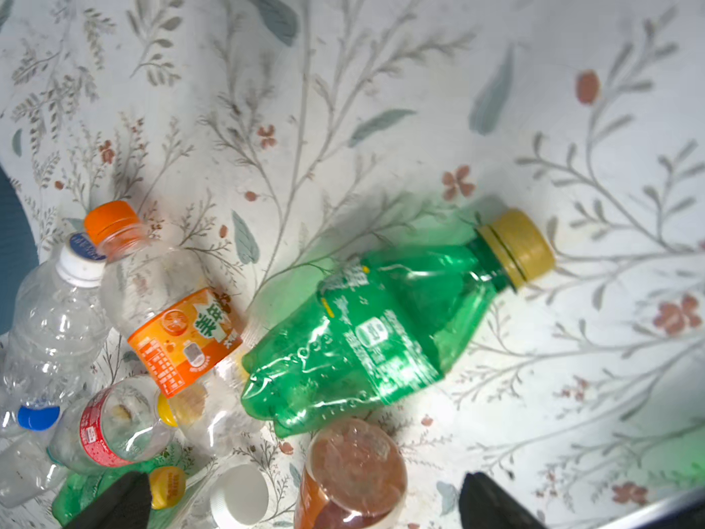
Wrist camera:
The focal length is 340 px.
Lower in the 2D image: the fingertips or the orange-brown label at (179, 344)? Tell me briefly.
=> The fingertips are lower in the 2D image.
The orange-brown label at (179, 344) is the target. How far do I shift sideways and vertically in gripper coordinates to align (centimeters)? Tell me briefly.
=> Move the gripper 7.0 cm left and 2.3 cm down.
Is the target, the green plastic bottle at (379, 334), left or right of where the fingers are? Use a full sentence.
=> Relative to the gripper, the green plastic bottle at (379, 334) is on the right.
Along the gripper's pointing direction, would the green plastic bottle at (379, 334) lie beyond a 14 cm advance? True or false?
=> false
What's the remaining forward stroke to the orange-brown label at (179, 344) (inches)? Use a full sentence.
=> Along the tool axis, the orange-brown label at (179, 344) sits beyond the tool tip by 4.0 in.
